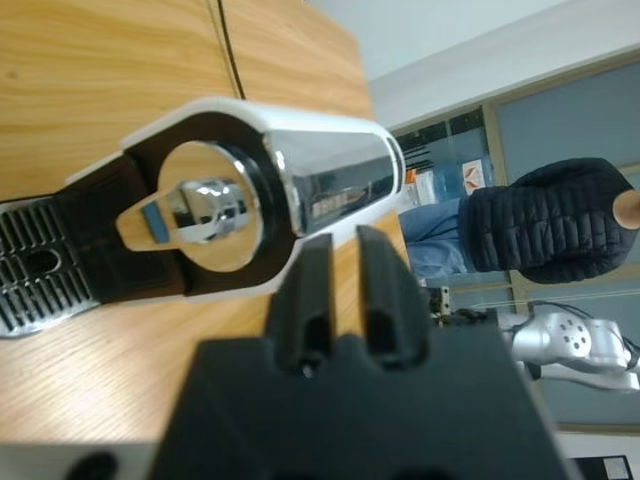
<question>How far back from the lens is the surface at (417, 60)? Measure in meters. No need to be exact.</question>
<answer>around 2.1 m</answer>
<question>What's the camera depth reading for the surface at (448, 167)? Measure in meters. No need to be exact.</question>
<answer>around 2.2 m</answer>
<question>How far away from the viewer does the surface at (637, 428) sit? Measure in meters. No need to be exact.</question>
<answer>around 2.0 m</answer>
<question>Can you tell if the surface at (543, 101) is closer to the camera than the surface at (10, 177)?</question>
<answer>no</answer>
